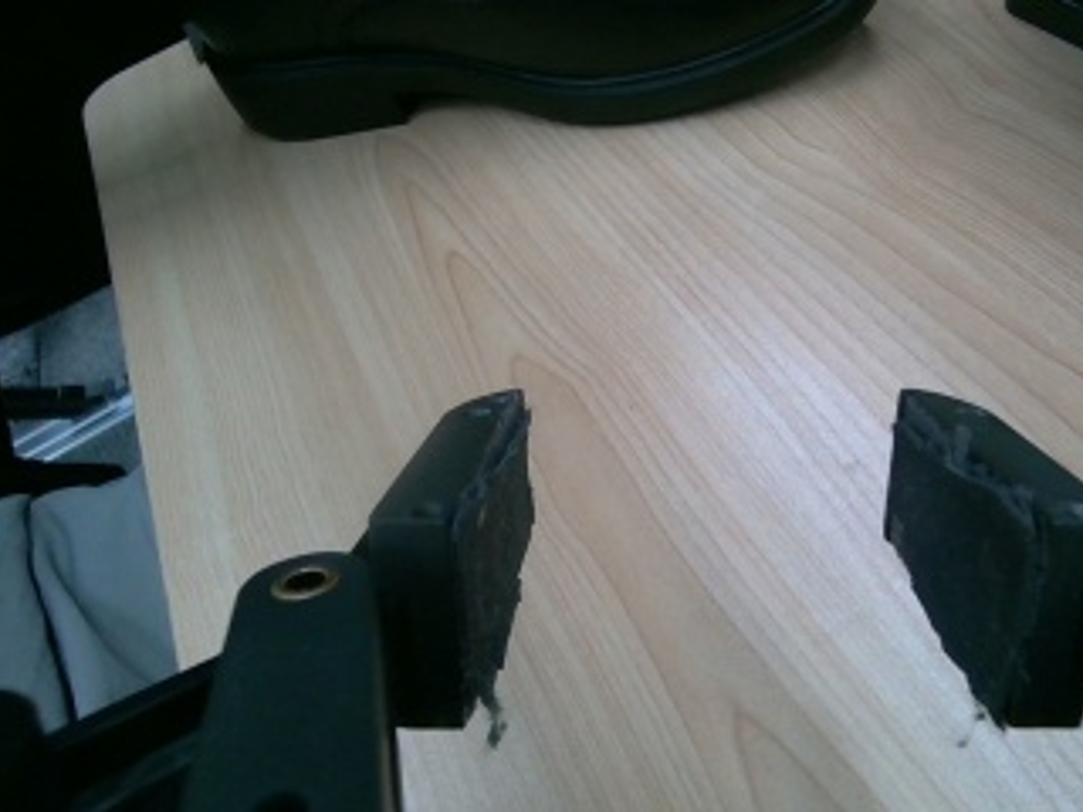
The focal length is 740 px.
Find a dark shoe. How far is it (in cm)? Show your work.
Position in the image: (326, 65)
Opposite edges: (211, 69), (783, 69)
Span in the image = 783 − 211 = 572 px
True span ≈ 23.7 cm
Depth = focal length × true span / span in the image = 740 × 23.7 / 572 = 30.7 cm
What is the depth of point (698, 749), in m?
0.169
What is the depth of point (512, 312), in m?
0.250
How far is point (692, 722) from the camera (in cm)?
17.2
